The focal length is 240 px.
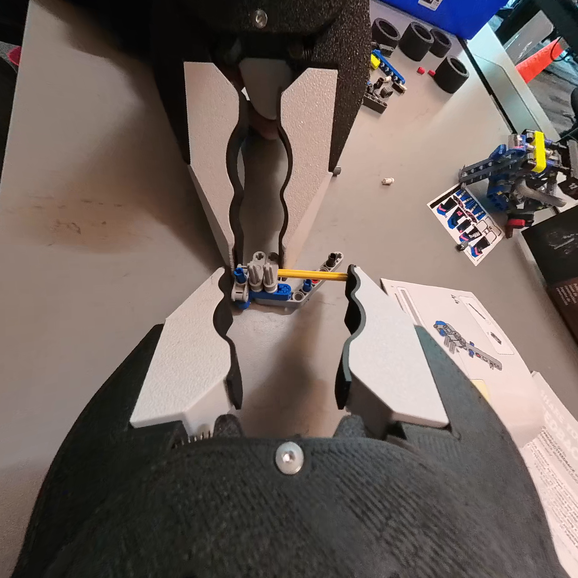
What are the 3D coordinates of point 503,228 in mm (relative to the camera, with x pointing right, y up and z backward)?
(250, 70, -283)

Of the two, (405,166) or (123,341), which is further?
(405,166)

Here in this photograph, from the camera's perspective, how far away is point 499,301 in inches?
9.34

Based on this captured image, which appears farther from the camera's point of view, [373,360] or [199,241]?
[199,241]

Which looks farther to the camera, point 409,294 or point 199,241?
point 409,294

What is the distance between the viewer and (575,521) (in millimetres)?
173

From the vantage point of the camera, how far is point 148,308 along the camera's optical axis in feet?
0.437

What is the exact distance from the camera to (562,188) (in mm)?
229

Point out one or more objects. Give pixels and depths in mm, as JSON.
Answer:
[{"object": "yellow axle", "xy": [312, 275], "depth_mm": 138}, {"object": "partly built blue model", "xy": [532, 175], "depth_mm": 249}, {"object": "assembly", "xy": [262, 281], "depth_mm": 136}]

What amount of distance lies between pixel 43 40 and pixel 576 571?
0.503 metres

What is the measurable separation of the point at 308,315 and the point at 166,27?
15.7cm

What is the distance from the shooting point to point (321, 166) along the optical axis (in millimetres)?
119

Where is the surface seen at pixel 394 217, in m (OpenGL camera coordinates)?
(0.098, 0.067, -0.227)

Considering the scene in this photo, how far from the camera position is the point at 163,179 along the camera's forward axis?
0.529 feet

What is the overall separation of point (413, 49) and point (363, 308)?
44.6 cm

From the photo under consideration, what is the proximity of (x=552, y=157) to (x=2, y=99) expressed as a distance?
17.60 inches

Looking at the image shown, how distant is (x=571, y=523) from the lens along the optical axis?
0.172 meters

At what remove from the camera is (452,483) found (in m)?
0.047
